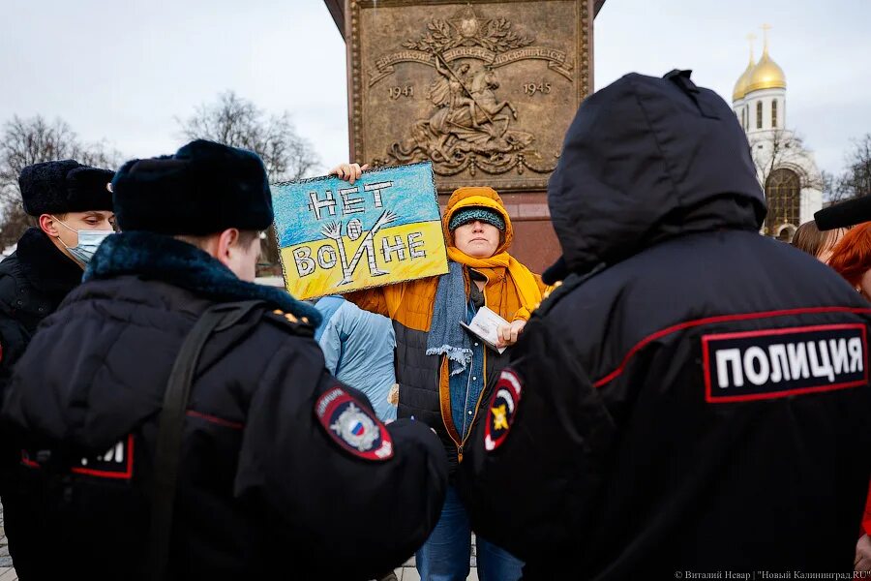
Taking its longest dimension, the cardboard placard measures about 0.51 m.
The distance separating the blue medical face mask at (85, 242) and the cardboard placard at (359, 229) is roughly 0.81 m.
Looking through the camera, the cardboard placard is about 2.71 m away.
